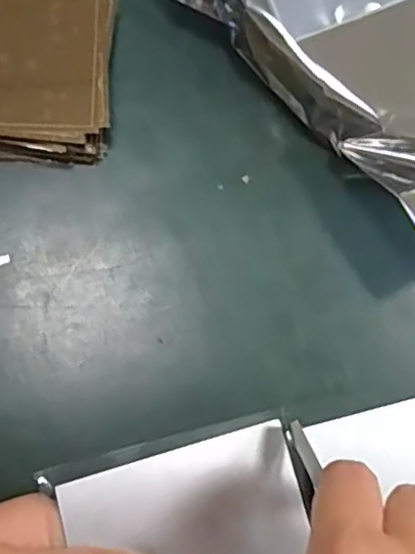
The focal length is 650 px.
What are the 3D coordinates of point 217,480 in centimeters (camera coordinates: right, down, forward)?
(0.4, 8.5, 27.9)

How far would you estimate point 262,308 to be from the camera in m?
0.307

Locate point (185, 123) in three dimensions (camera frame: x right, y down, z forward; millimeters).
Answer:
(-11, -74, 315)

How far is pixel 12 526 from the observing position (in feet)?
0.775

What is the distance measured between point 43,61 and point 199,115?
0.079 meters

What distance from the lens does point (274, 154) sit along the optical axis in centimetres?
31.9

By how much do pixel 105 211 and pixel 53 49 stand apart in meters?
0.078

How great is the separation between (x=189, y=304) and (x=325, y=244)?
0.072 metres

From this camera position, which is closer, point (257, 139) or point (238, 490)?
point (238, 490)

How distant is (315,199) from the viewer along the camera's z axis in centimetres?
32.0

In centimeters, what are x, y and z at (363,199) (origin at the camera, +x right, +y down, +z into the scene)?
(7.4, -3.8, 32.3)

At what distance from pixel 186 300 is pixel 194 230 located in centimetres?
3.4

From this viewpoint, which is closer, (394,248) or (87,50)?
(87,50)

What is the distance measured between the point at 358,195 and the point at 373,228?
1.7 centimetres

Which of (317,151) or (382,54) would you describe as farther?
(317,151)

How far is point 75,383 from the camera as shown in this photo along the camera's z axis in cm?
28.9

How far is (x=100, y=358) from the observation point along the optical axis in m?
0.293

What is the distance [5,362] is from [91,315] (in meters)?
0.044

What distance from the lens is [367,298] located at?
31.4cm

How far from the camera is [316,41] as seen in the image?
11.25 inches

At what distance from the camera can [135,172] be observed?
0.310 metres
